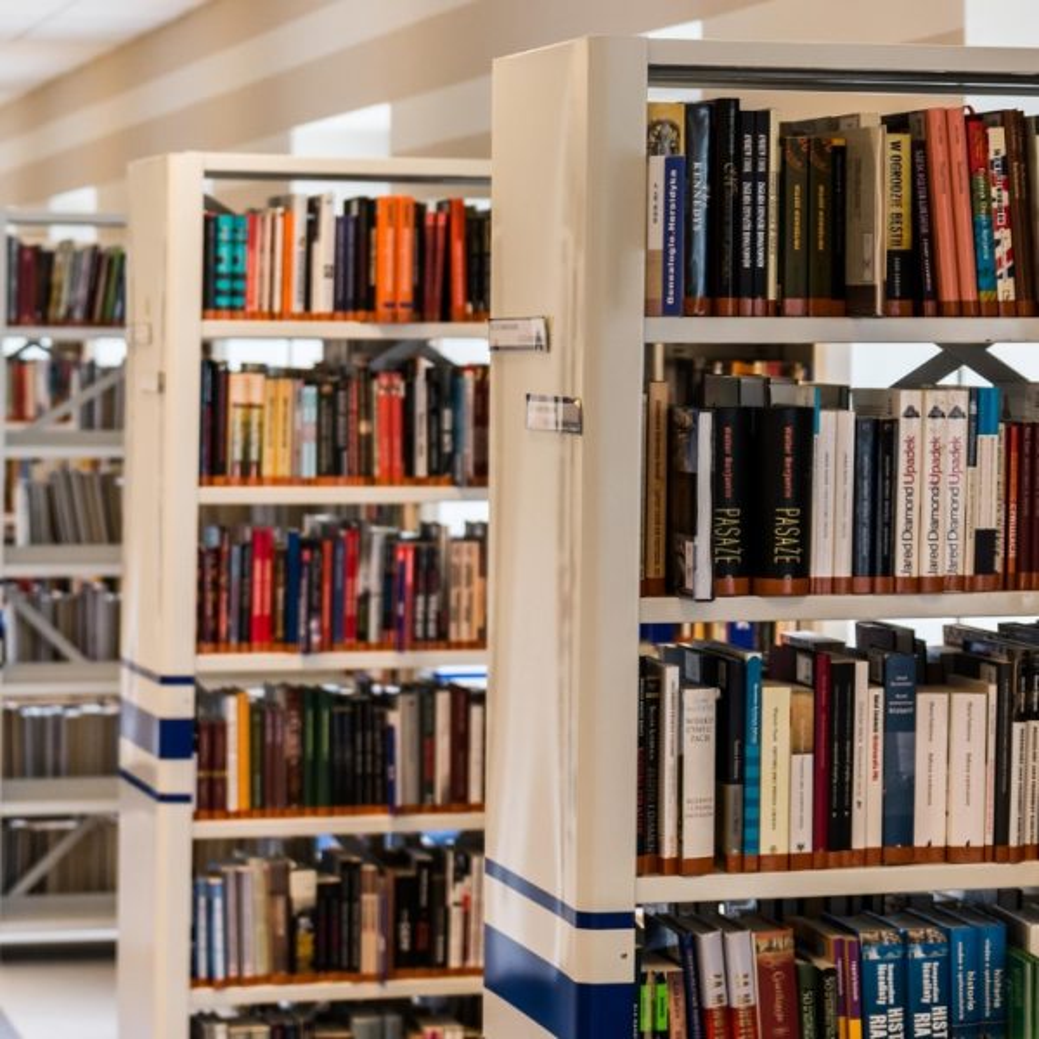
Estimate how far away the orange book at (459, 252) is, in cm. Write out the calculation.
Opposite edges: (457, 198), (459, 320)
Actual size ≈ 27.4 cm
Size in pixels = √((459 - 457)² + (320 - 198)²) = 122 px
Focal length ≈ 2180 px
Depth = focal length · actual size / size in pixels = 2180 · 27.4 / 122 = 489.6 cm
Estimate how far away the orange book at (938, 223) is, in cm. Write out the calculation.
Opposite edges: (935, 108), (948, 315)
Actual size ≈ 28.2 cm
Size in pixels = √((948 - 935)² + (315 - 108)²) = 207 px
Depth = focal length · actual size / size in pixels = 2180 · 28.2 / 207 = 297.0 cm
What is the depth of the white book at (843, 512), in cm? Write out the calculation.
Opposite edges: (845, 410), (842, 593)
Actual size ≈ 25.0 cm
Size in pixels = √((845 - 842)² + (593 - 410)²) = 183 px
Depth = focal length · actual size / size in pixels = 2180 · 25.0 / 183 = 297.8 cm
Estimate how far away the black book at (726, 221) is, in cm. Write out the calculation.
Opposite edges: (725, 98), (725, 316)
Actual size ≈ 29.3 cm
Size in pixels = 316 - 98 = 218 px
Depth = focal length · actual size / size in pixels = 2180 · 29.3 / 218 = 293.0 cm
